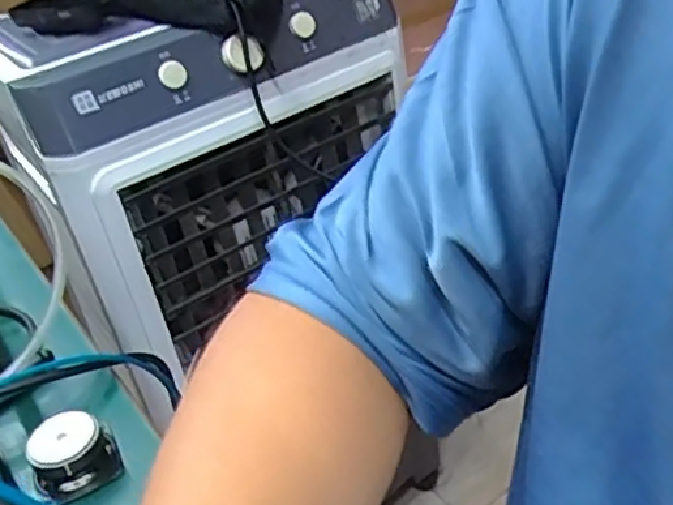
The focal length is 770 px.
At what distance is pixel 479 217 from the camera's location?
294 millimetres

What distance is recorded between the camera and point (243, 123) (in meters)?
0.754

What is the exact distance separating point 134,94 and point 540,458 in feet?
1.734

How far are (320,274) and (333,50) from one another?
0.504 metres

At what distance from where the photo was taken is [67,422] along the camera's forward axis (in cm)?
48.0

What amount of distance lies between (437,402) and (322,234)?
0.094 m

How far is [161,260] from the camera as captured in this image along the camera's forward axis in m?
0.770

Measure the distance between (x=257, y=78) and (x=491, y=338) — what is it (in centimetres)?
50.2

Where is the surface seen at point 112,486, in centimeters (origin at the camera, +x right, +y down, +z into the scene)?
(-13.7, 14.3, 47.6)

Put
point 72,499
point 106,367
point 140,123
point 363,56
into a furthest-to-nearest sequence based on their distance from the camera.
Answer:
point 363,56
point 140,123
point 106,367
point 72,499

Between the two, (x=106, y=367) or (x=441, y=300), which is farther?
(x=106, y=367)

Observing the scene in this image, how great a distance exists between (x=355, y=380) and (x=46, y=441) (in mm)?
248

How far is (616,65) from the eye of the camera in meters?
0.248

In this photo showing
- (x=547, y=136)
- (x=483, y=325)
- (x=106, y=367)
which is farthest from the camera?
(x=106, y=367)

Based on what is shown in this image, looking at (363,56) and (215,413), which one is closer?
(215,413)

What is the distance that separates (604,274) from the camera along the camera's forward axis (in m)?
0.265

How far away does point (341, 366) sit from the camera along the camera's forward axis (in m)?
0.321

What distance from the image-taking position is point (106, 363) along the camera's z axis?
0.551m

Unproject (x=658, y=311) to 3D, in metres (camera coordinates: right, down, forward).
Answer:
(0.105, 0.019, 0.249)

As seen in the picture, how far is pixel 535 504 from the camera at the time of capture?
30.8 cm

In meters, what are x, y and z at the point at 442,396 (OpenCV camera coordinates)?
(0.049, 0.066, 0.354)

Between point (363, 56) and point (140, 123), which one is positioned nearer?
point (140, 123)

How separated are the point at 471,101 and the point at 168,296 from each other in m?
0.564
